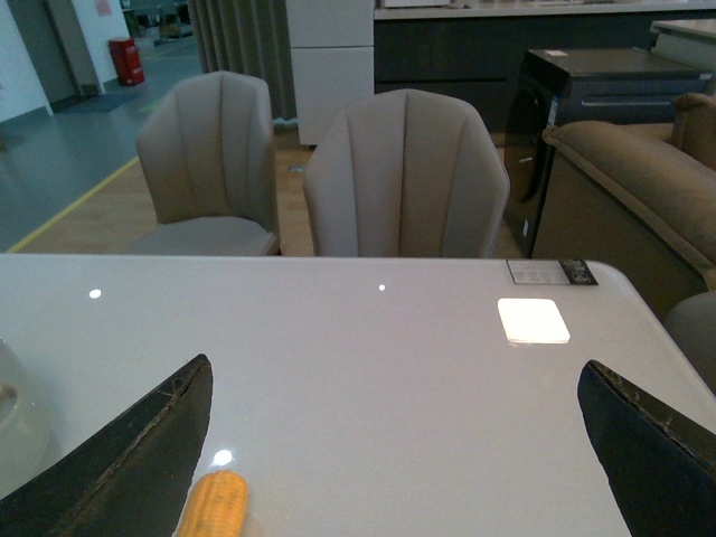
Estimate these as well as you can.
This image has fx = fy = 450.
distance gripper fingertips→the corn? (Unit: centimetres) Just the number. 34.5
